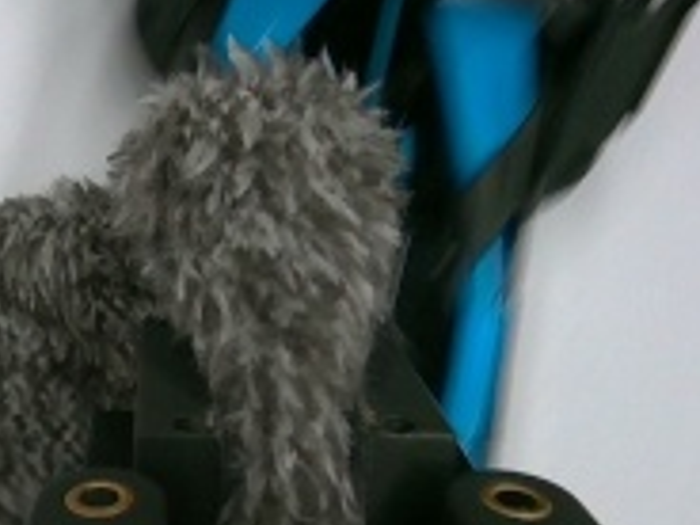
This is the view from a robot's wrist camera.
**Depth estimate for the grey cloth near [241, 237], please. [meters]**
0.084 m

**I'm checking: pixel [534, 74] further than 0.074 m from the camera? Answer yes or no.**
yes

**Pixel [20, 138] and pixel [412, 511]: which is further from the camera?**
pixel [20, 138]

**I'd like to know the distance between the grey cloth near [241, 237] and pixel [17, 70]. [meters]**
0.101 m

**Estimate how far from the lens pixel [545, 66] is. [meters]**
0.153 m

**Report the point-to-point distance between pixel [20, 138] and pixel [412, 511]. [meters]**
0.114 m

